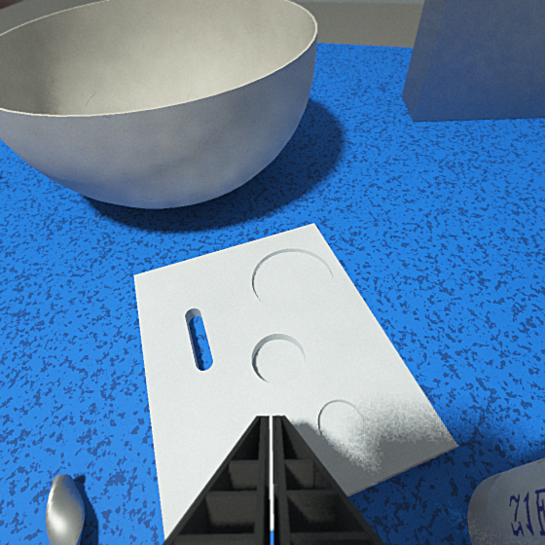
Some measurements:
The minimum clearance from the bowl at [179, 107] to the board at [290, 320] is 3cm.
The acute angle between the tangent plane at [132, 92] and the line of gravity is 38°.
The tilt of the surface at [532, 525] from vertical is 0°.
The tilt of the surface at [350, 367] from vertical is 90°.
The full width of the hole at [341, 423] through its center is 2cm.
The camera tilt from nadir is 39°.
